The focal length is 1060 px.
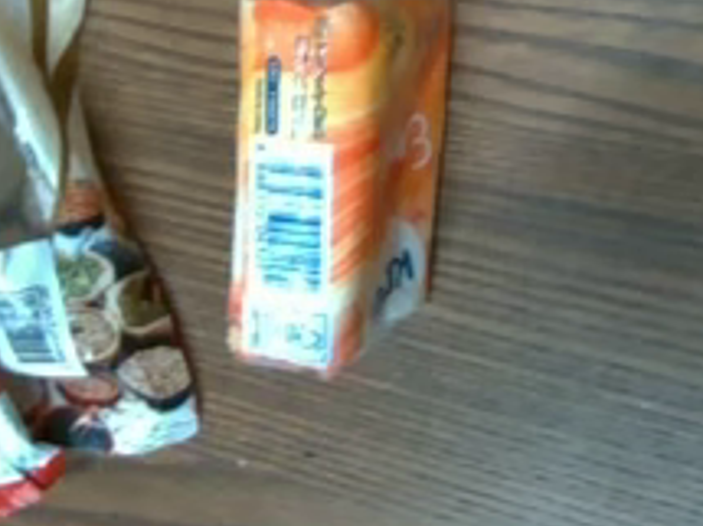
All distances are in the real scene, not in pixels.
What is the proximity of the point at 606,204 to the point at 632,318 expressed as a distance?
0.027 m

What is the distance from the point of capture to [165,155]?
27.6 cm

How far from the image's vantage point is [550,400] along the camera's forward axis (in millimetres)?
247

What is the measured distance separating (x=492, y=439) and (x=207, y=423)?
3.21 inches

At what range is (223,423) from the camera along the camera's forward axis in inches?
11.48

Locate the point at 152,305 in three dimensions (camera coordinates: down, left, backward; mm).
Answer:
(11, 51, -282)

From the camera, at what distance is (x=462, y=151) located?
0.789 feet

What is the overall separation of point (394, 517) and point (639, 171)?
0.112 m

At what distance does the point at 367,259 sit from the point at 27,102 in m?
0.105

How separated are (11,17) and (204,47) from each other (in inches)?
1.87

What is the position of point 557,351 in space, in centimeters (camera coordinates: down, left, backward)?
(2.0, -4.8, -24.4)

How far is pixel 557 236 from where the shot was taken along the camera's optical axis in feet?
0.775

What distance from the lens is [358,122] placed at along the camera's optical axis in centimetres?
19.6

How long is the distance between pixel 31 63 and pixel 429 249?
0.110 m

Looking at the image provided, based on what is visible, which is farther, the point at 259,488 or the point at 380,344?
the point at 259,488

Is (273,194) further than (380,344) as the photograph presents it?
No

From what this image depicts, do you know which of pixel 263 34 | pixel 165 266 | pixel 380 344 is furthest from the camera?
pixel 165 266

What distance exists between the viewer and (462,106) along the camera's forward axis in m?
0.238

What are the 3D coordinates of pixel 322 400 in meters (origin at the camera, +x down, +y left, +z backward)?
(0.035, 0.007, -0.276)

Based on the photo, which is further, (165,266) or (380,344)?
(165,266)

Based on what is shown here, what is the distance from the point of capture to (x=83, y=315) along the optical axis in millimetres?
273

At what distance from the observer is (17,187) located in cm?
26.4

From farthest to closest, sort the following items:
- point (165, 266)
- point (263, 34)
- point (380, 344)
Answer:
point (165, 266) → point (380, 344) → point (263, 34)
